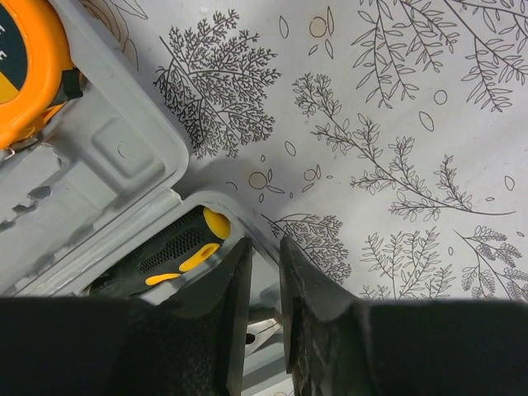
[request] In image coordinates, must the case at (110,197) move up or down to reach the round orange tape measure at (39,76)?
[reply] Up.
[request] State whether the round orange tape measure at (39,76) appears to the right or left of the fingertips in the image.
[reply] Left.
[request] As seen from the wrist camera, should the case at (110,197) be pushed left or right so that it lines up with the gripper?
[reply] Right.
